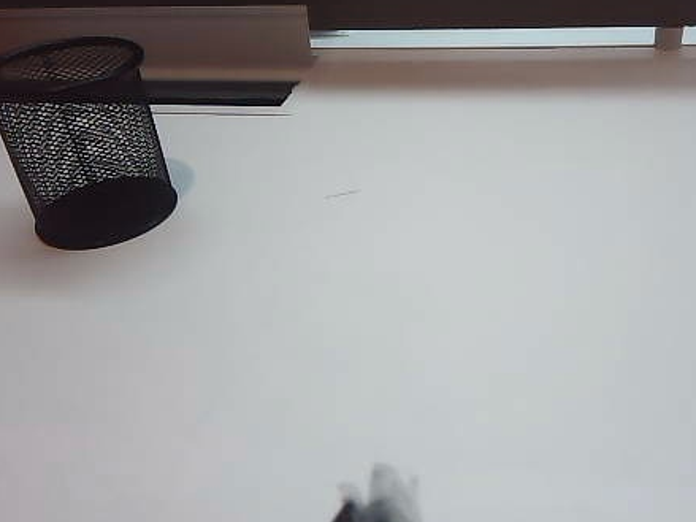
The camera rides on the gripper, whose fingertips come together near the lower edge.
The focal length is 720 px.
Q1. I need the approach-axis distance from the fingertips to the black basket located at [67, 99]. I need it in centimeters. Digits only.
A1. 29.8

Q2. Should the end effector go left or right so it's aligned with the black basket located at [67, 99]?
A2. left

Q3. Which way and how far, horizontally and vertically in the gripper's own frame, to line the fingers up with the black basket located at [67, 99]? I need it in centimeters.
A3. 19.1 left, 5.9 down

